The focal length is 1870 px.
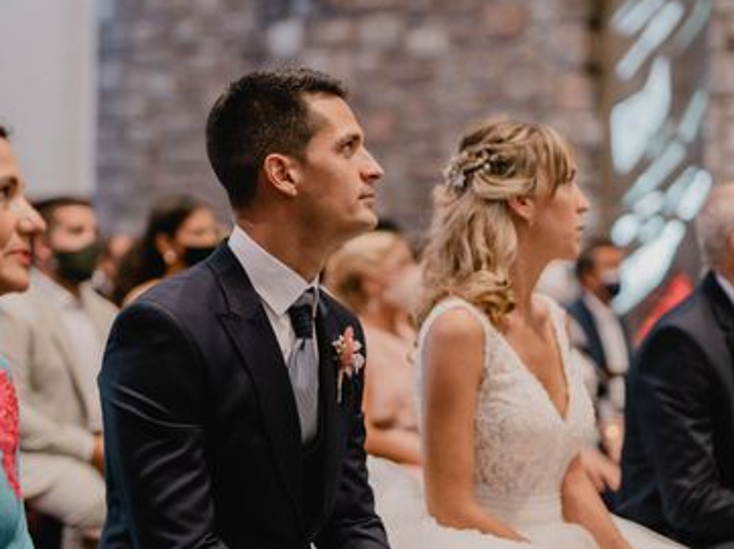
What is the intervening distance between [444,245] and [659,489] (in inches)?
32.8

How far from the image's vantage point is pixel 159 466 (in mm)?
2762

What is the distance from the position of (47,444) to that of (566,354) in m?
2.00

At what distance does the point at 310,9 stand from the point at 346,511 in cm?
912

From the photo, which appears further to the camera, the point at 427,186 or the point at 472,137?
the point at 427,186

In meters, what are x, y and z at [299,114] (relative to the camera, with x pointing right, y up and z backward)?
(-0.11, 0.26, -3.05)

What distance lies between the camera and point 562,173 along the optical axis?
3942 mm

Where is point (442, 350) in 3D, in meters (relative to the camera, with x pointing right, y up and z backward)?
(0.15, -0.15, -3.74)

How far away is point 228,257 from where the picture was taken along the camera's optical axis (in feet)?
9.84

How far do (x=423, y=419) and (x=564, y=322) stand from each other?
1.69 feet

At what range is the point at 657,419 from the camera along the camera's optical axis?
424cm

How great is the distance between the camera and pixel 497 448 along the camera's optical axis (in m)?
3.83

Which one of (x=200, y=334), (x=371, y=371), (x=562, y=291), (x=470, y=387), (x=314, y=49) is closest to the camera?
(x=200, y=334)

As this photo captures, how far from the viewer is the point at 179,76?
491 inches

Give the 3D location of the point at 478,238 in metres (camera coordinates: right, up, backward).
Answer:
(0.23, 0.07, -3.87)

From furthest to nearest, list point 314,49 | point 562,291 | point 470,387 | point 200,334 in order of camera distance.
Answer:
point 314,49
point 562,291
point 470,387
point 200,334

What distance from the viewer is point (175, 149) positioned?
1245 centimetres

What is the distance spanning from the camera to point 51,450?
216 inches

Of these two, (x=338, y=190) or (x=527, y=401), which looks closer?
(x=338, y=190)

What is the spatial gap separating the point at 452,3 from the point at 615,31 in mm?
1032

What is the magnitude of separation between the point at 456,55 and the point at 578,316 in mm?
2434

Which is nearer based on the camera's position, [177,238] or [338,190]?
[338,190]

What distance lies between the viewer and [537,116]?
11087 millimetres
